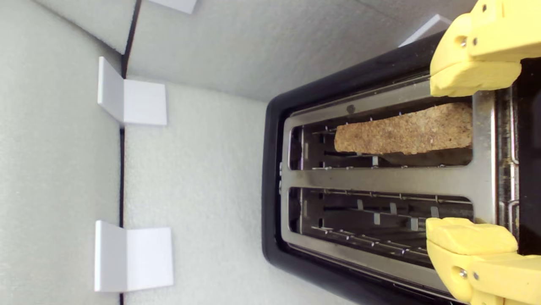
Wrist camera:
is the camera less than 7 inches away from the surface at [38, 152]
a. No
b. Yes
a
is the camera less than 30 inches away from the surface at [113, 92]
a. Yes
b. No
a
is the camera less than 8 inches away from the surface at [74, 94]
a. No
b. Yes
a
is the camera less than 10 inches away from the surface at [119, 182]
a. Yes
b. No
b
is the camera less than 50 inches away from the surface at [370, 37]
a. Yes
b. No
a
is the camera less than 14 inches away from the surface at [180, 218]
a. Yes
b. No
b
